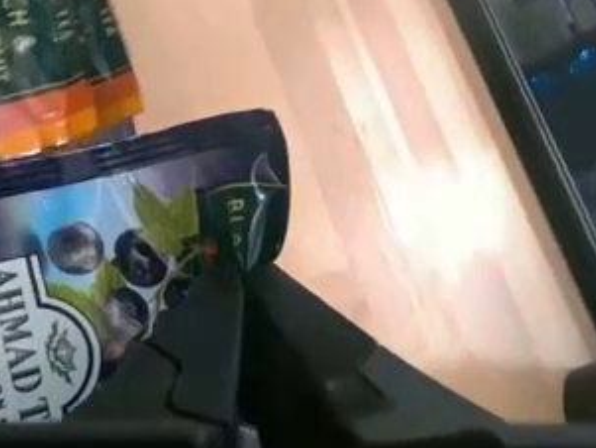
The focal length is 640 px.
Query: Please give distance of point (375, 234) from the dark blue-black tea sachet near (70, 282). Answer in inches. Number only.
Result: 9.4
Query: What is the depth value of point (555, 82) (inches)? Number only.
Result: 113.4
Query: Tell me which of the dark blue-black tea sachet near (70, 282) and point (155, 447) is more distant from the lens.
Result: dark blue-black tea sachet near (70, 282)
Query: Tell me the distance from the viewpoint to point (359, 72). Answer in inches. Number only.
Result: 14.7
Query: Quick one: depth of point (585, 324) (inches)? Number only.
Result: 18.3
